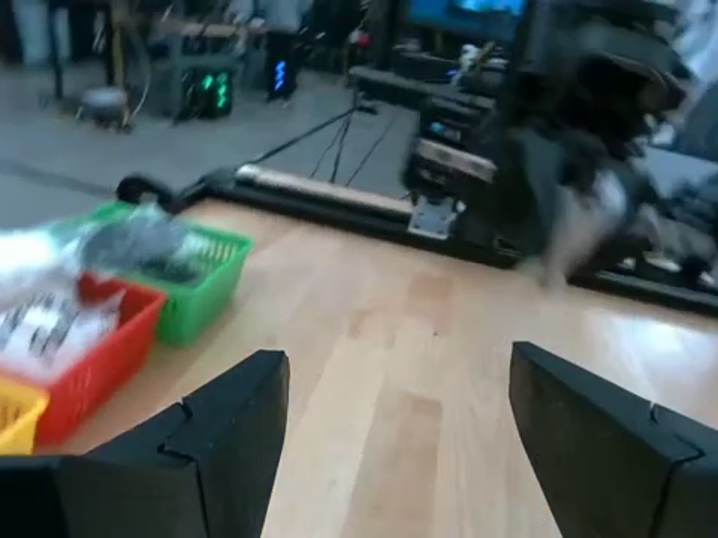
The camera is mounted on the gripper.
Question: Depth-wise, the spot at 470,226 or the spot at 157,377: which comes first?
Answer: The spot at 157,377.

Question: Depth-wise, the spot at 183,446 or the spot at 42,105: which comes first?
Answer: The spot at 183,446.

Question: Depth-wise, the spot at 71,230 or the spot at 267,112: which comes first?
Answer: The spot at 71,230.

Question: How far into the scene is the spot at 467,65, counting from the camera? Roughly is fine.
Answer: 116 cm.

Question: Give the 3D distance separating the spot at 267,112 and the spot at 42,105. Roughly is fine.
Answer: 205 cm.

